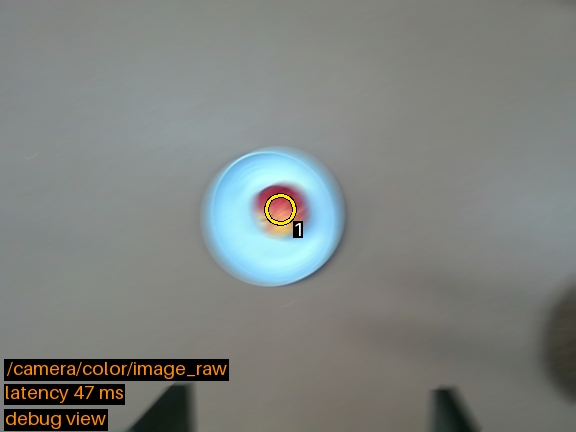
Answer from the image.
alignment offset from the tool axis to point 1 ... left 6.8cm / up 9.3cm
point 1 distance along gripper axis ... 39.6cm
